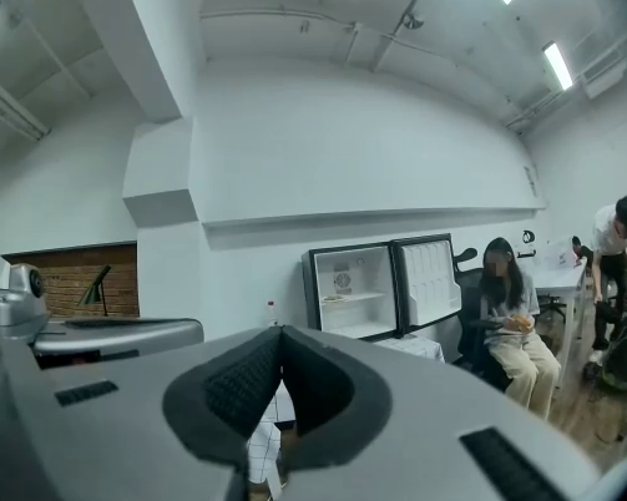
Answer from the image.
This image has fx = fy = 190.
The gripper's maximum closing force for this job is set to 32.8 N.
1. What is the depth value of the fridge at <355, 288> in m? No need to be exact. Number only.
1.06
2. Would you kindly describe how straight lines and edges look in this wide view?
The image has a wide-angle, fisheye-like distortion that makes some straight edges look curved.
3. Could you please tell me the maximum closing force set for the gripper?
The maximum closing force is set to 32.8 N.
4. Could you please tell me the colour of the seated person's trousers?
Beige or cream
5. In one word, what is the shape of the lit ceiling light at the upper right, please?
Rectangular
